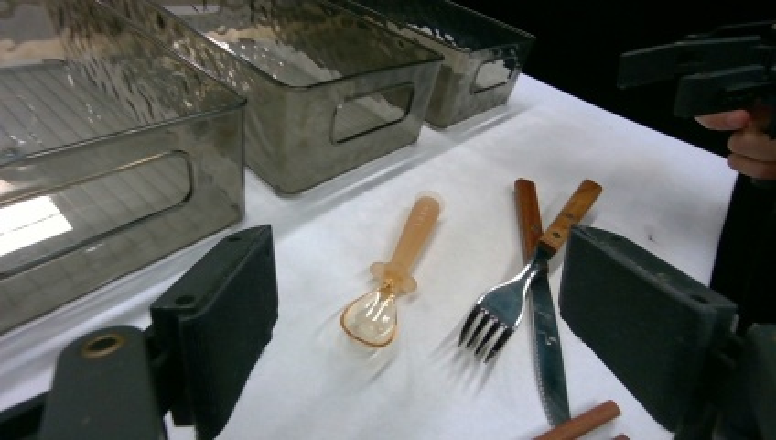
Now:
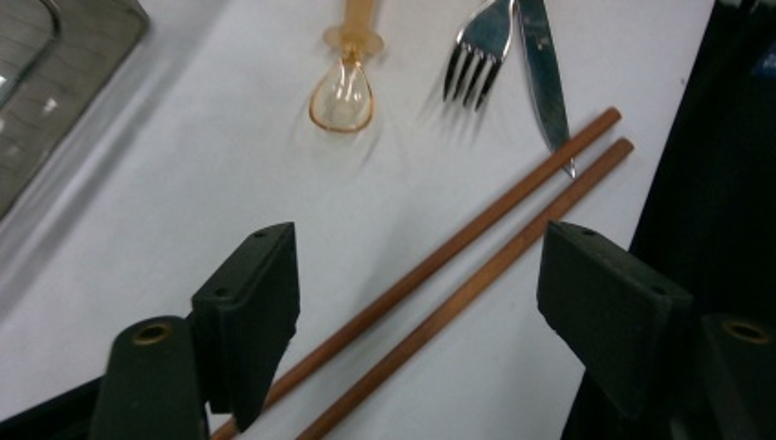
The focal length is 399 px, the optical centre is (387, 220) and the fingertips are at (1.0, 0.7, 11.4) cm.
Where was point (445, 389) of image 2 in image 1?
out of view
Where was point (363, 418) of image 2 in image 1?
out of view
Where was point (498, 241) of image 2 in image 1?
out of view
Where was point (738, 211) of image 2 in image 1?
out of view
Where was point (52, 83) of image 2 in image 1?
[149, 233]
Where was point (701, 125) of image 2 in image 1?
out of view
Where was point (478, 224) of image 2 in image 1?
out of view
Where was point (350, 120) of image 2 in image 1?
[373, 336]
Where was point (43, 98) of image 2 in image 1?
[137, 241]
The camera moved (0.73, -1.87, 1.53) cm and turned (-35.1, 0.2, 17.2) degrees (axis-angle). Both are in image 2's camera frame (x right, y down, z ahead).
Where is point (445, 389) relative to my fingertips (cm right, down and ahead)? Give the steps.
Same point in image 1: out of view, so can't triangulate
Depth ~ 14.8 cm
Right of the camera = (x - centre x) * depth / focal length = (445 - 387) * 14.8 / 399 = 2.2 cm
Down from the camera = (y - centre y) * depth / focal length = (389 - 220) * 14.8 / 399 = 6.3 cm
Offset = (right, down, depth) - fingertips = (2.2, 6.3, 14.8) - (1.0, 0.7, 11.4) = (1.2, 5.6, 3.4) cm
Is that point where the fingertips would close? no
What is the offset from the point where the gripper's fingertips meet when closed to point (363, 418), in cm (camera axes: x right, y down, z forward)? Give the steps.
Same point in image 1: out of view, so can't triangulate
Depth ~ 14.4 cm
Right of the camera = (x - centre x) * depth / focal length = (363 - 387) * 14.4 / 399 = -0.9 cm
Down from the camera = (y - centre y) * depth / focal length = (418 - 220) * 14.4 / 399 = 7.1 cm
Offset = (right, down, depth) - fingertips = (-0.9, 7.1, 14.4) - (1.0, 0.7, 11.4) = (-1.9, 6.4, 3.0) cm
Is that point where the fingertips would close? no
